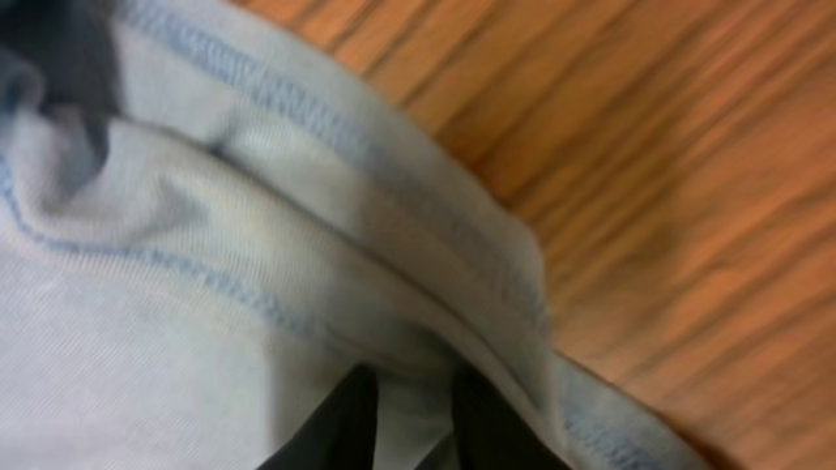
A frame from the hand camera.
> Is the cloth at pixel x=256, y=243 leftwards compared to the claw?
yep
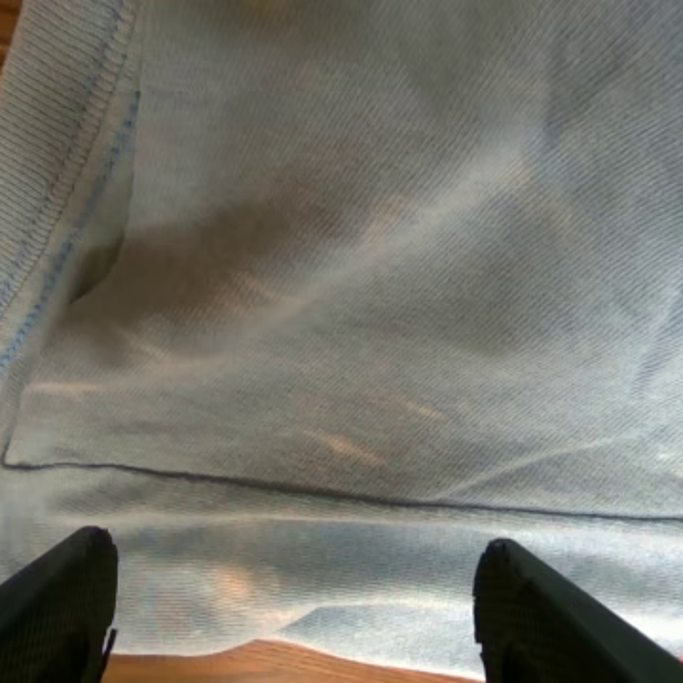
> Is the cloth at pixel x=405, y=281 leftwards compared to the claw?
nope
